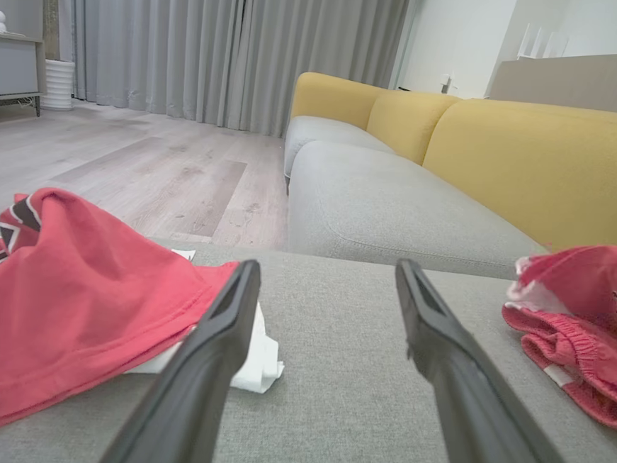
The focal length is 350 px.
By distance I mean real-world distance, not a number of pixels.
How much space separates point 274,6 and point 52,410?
3.742 m

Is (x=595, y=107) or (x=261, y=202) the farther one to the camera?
(x=261, y=202)

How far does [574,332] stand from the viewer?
0.845 ft

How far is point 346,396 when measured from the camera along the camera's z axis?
225 mm

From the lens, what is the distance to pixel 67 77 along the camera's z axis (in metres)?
2.691

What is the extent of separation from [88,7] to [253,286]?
4106mm

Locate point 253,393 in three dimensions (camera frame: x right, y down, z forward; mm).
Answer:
(-35, 103, 216)

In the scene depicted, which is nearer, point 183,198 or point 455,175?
point 455,175

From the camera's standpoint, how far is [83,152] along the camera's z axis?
1.898 metres

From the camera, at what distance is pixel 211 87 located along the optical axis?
345.3 cm

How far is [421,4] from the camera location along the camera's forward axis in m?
2.933

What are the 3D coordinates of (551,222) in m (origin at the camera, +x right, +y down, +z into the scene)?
(0.602, -0.023, 0.820)

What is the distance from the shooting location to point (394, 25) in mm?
3346

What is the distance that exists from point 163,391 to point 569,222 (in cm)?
95.0

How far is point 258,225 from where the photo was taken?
1.434m

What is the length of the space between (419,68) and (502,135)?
1932mm

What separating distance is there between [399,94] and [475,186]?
1.263 m

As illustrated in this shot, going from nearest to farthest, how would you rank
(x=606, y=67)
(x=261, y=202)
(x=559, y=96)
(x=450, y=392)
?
(x=450, y=392)
(x=606, y=67)
(x=559, y=96)
(x=261, y=202)

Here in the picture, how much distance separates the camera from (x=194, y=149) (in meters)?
2.439

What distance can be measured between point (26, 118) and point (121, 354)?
2.919 metres

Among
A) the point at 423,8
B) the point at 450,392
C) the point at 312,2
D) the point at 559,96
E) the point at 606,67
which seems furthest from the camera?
the point at 312,2

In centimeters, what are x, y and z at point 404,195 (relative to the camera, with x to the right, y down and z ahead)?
(23.2, -8.7, 83.2)

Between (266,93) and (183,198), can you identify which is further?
(266,93)
